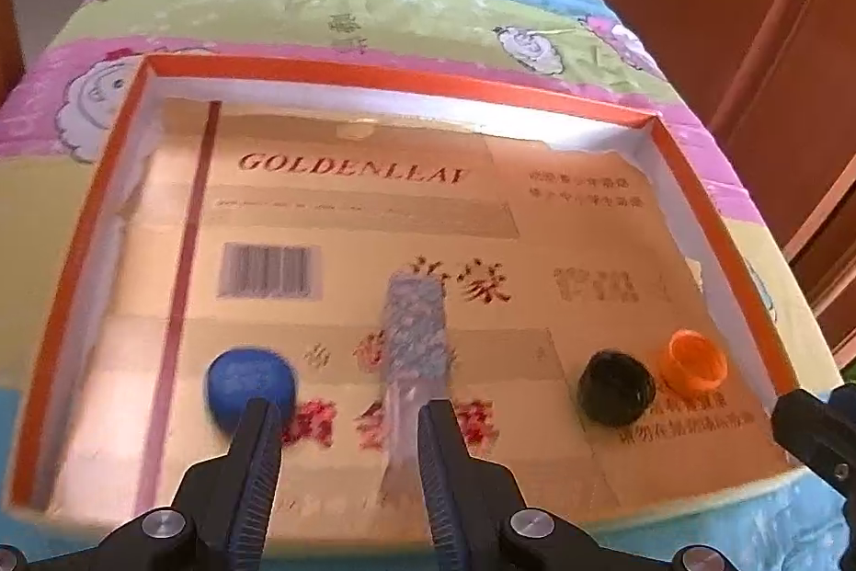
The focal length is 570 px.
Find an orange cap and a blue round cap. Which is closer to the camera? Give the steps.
Orange cap: at (692, 362), depth ≈ 21.2 cm
Blue round cap: at (243, 375), depth ≈ 17.5 cm
Comparison: 17.5 < 21.2
Closer to the camera: blue round cap
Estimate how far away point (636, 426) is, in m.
0.195
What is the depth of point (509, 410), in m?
0.195
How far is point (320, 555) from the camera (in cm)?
15.9
